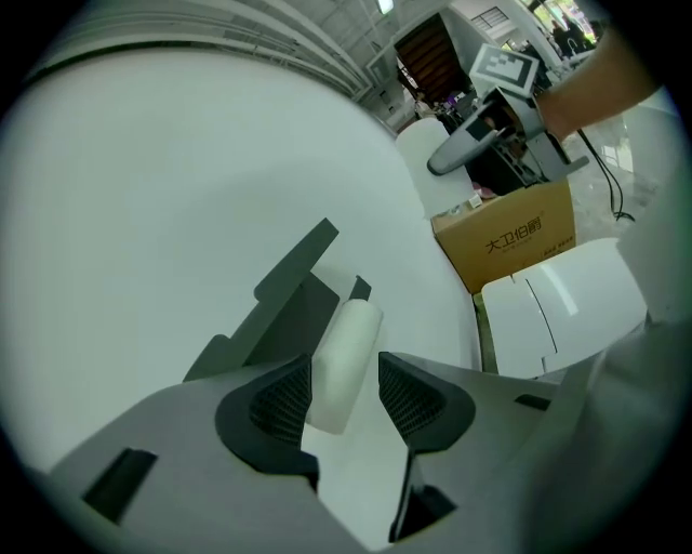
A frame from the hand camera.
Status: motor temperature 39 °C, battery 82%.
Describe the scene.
A gripper with dark ridged pads is positioned around a pale cylindrical object over a white surface, next to a dark angular item. To the right, a hand holds another gripper device with a square marker on it. A cardboard box sits on that side, with an indoor space behind.
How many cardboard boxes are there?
There is one cardboard box.
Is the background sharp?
No, the background looks somewhat soft and blurry.
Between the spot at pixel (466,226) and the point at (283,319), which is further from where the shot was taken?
The spot at pixel (466,226) lies farther out.
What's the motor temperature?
39 °C
